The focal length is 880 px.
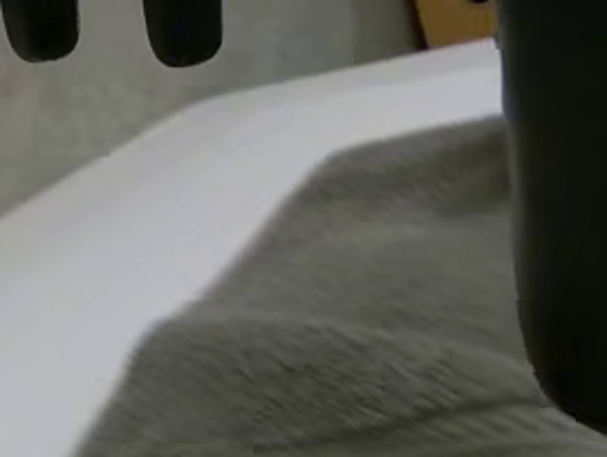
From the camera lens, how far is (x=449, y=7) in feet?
4.475

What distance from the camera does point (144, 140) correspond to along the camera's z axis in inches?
35.64

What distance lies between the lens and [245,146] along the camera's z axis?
0.774m

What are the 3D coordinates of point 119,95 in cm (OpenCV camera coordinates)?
(-19.3, -13.9, 91.0)

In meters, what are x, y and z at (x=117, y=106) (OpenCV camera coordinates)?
(-0.194, -0.127, 0.906)

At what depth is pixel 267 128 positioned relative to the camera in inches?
31.80

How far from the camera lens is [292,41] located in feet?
3.843

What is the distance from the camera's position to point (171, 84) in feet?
3.205

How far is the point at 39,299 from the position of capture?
55.9 centimetres

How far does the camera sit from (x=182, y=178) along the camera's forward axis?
73.6 cm

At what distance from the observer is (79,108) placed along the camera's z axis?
0.862m
